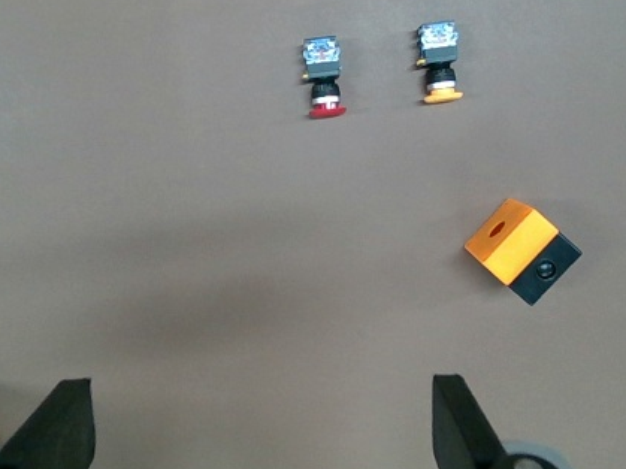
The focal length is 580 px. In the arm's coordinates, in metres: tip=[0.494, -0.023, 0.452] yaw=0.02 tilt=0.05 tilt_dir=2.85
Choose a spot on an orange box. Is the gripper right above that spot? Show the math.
Orange box: pixel (520, 250)
Where the gripper would land: (309, 190)
Offset right in the picture: about 0.200 m
Offset up in the picture: about -0.050 m
Picture right, in the arm's axes = (cos(yaw), sin(yaw)) = (cos(0.02), sin(0.02)) = (1.000, 0.020)
Picture up, in the arm's axes = (-sin(yaw), cos(yaw)) = (-0.020, 1.000)
Move = offset right * picture right + offset up * picture up = 0.200 * (1.000, 0.020) + (-0.050) * (-0.020, 1.000) = (0.201, -0.046) m
New position = tip + move = (0.494, -0.023) + (0.201, -0.046) = (0.695, -0.069) m
Length of the move = sqrt(0.201^2 + (-0.046)^2) = 0.206 m
Lined up (within 0.02 m)? 0.206 >= 0.02, so no
